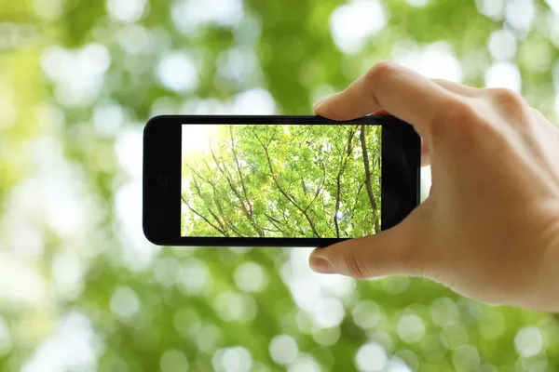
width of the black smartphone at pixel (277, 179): 6 cm.
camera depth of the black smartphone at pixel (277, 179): 34 cm.
